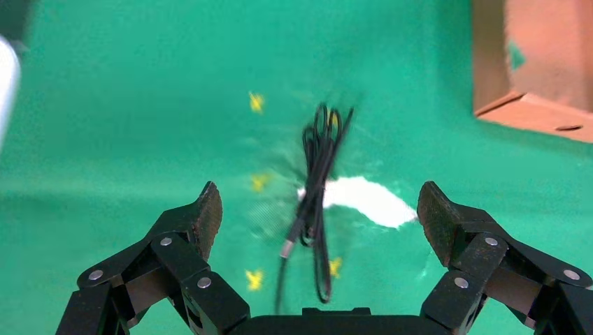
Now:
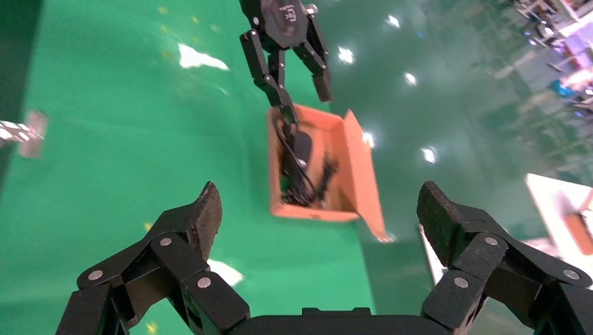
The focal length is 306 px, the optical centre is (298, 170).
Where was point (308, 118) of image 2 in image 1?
out of view
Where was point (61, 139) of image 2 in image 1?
out of view
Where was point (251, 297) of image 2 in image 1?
[433, 269]
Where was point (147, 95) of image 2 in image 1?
out of view
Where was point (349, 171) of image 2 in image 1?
out of view
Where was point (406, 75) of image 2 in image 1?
out of view
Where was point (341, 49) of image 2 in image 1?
out of view
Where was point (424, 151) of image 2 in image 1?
out of view
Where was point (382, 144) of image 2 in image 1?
out of view
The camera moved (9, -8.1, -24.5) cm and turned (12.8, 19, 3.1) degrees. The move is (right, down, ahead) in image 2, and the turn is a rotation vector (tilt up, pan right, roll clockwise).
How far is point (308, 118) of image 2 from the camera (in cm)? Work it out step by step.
Match in image 1: out of view, so can't triangulate
Estimated depth ≈ 61.7 cm
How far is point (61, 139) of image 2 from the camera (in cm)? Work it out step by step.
Match in image 1: out of view, so can't triangulate
Estimated depth ≈ 39.2 cm
